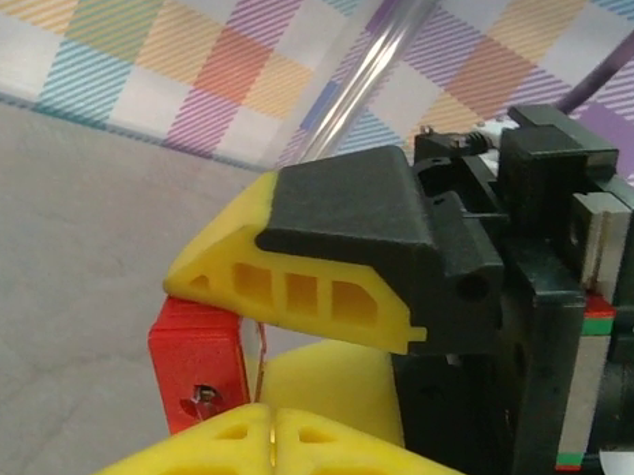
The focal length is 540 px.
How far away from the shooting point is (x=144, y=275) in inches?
17.45

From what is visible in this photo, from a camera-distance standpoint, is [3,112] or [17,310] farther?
[3,112]

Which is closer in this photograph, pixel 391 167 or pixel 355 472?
pixel 355 472

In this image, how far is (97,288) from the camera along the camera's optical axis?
394 mm

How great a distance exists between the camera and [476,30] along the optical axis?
2.454 ft

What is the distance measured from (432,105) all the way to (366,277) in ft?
2.35

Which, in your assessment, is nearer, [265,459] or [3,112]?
[265,459]

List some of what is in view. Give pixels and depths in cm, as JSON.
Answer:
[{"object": "padlock", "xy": [198, 356], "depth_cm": 11.9}]

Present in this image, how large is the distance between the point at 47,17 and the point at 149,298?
329mm

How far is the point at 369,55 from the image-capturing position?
0.82 meters

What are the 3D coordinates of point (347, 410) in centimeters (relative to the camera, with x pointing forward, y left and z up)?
(14.2, -0.8, -4.5)

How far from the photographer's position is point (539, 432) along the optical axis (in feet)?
0.36

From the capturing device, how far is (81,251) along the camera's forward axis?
41.6 centimetres

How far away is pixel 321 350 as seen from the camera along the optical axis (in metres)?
0.17

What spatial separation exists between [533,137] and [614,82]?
0.61 meters

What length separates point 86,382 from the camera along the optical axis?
0.32 metres

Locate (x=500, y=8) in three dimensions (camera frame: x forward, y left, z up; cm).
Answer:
(72.9, -24.2, 30.4)

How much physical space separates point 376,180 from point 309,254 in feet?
0.10
